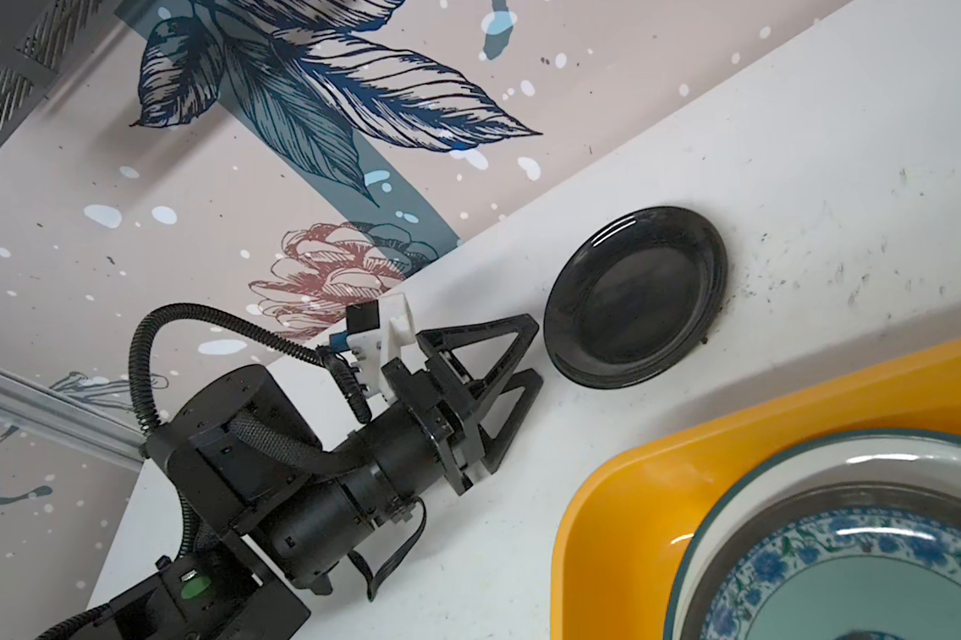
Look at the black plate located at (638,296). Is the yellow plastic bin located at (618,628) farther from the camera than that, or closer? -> closer
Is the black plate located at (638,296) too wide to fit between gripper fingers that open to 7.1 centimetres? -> Yep
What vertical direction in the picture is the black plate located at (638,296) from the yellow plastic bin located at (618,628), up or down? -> up
